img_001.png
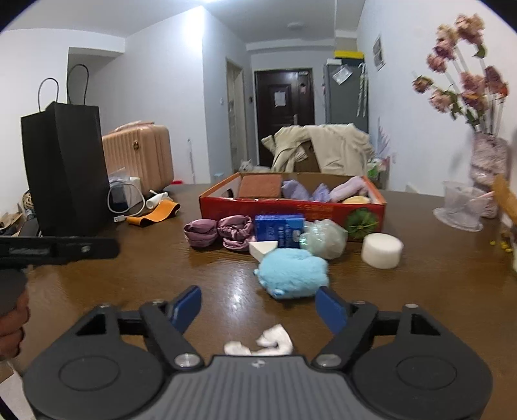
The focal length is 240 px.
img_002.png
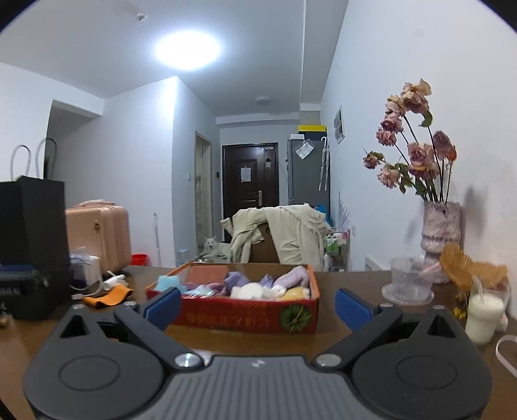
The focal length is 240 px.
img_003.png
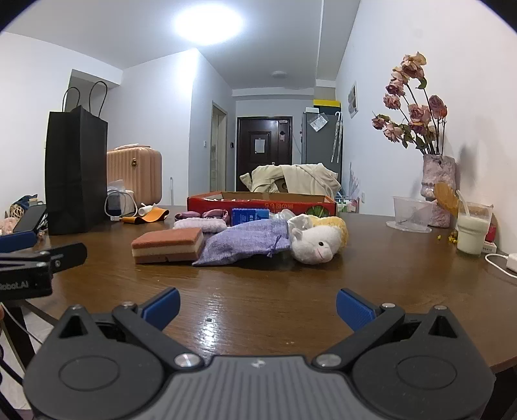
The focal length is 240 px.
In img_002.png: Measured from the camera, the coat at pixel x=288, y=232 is 50.1 inches away.
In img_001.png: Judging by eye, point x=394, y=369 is 1.8 inches from the camera.
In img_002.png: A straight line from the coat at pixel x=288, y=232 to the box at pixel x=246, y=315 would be 35.4 inches long.
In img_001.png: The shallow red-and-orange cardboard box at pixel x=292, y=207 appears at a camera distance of 15.4 inches.
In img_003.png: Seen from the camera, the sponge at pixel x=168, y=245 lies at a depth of 12.5 inches.
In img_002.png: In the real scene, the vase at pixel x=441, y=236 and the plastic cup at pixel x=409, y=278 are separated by 7.6 inches, point to point.
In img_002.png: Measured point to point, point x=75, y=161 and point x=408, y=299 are 174.0 inches apart.
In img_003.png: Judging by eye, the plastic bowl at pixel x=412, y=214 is 22.3 inches from the camera.
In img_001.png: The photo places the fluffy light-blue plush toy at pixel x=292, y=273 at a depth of 10.6 inches.
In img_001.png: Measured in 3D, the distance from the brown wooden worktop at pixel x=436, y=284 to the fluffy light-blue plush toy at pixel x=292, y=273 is 8.4 inches.
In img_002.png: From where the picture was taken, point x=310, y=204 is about 123.6 inches away.
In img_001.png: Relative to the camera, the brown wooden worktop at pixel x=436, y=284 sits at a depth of 10.4 inches.
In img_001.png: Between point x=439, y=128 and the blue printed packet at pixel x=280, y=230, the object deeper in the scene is point x=439, y=128.
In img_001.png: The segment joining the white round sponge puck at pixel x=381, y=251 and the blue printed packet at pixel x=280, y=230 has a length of 6.1 inches.
